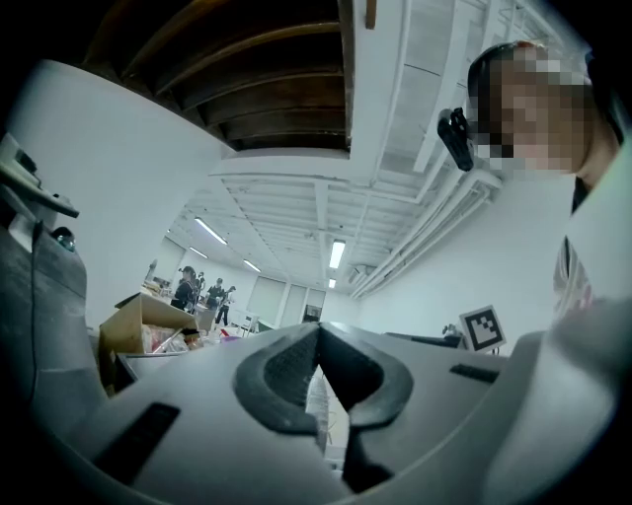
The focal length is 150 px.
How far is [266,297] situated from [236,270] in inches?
52.21

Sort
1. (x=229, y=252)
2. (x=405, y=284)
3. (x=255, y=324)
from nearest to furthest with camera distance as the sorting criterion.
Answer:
1. (x=405, y=284)
2. (x=229, y=252)
3. (x=255, y=324)

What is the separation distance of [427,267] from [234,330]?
12.326 feet

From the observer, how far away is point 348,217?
218.7cm

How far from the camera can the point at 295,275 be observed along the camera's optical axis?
4.734 meters

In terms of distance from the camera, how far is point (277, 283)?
4.873m

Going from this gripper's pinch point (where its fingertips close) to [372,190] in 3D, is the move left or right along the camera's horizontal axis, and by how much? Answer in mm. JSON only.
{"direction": "right", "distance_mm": 501}

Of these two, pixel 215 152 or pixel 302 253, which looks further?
pixel 302 253

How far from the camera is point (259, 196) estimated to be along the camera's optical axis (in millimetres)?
2180

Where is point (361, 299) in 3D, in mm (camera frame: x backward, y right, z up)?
(-4725, 1487, -1598)

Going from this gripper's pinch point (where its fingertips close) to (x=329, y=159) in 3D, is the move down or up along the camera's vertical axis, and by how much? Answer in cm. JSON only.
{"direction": "up", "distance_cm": 85.5}

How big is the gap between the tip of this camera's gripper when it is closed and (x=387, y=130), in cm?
126.1

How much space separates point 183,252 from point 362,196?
19.690 feet

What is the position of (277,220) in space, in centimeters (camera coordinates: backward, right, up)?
(-266.7, -72.2, 57.4)

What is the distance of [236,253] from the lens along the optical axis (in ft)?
13.865

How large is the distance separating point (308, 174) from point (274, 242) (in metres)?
2.381

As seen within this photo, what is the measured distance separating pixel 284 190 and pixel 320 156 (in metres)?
0.914

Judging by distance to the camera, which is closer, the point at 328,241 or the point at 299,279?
the point at 328,241

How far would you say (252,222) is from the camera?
2.833 m

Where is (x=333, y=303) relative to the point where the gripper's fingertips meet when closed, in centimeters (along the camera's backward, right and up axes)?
(-454.4, 51.2, -162.6)

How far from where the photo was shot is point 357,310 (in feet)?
15.005

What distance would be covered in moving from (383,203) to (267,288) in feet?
14.168

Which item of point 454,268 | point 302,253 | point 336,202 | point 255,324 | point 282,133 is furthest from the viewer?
point 255,324

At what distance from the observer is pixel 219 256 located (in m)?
4.351

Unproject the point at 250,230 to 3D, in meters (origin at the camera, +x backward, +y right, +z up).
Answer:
(-3.074, -1.456, 0.463)

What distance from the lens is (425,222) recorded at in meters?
1.357
